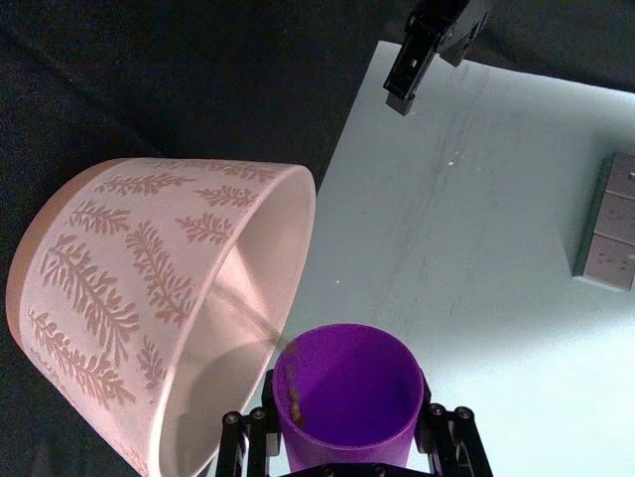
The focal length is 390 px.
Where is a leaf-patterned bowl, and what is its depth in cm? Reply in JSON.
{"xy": [118, 257], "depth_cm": 11.5}
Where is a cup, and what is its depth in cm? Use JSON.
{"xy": [348, 393], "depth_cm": 16.5}
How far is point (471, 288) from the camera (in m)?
0.775
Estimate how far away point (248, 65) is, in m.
0.240
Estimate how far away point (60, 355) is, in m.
0.120
